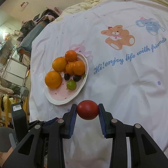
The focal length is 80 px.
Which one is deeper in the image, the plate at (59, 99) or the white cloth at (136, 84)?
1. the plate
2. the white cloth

1

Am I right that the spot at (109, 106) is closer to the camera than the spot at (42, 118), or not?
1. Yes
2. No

1

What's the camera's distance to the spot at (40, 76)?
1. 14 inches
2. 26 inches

1

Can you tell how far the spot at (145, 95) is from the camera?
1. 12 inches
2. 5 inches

2

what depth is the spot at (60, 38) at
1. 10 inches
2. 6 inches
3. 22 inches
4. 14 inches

4

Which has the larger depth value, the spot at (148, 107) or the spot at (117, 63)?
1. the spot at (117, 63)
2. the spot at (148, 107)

1

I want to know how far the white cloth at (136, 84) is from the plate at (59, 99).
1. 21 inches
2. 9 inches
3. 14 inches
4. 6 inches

2

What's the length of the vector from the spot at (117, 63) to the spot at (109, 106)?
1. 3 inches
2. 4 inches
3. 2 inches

2

